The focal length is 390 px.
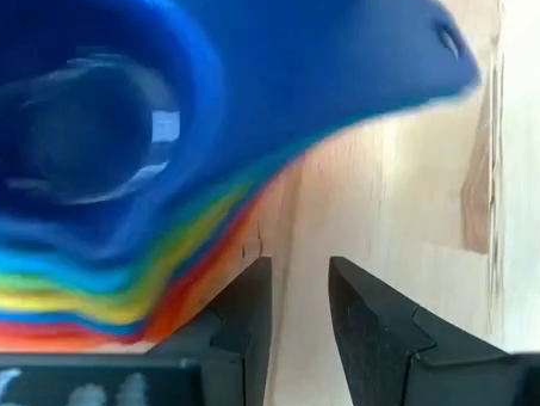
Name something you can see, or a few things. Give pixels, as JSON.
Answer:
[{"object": "blue cup", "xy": [64, 110]}]

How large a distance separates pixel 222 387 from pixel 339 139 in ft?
0.430

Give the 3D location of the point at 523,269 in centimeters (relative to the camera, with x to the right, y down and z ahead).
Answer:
(10.7, 2.8, 16.1)

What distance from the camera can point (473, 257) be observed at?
6.20 inches

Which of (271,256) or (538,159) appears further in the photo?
(538,159)

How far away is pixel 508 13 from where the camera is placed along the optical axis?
0.200 meters

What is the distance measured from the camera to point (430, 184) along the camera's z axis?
16.3 cm

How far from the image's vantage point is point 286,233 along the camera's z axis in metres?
0.145

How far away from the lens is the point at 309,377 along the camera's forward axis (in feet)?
0.436

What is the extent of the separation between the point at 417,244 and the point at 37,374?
0.473 feet

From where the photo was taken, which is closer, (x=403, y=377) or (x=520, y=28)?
(x=403, y=377)

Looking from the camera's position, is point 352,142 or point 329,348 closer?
point 329,348

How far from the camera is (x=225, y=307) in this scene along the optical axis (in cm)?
7.4

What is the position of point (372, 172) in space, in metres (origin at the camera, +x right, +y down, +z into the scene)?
(0.042, -0.012, 0.159)

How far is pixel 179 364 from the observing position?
0.035 m

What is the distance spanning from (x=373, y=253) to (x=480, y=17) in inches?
5.49

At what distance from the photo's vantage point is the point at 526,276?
16.0cm

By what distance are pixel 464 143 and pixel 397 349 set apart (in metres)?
0.137
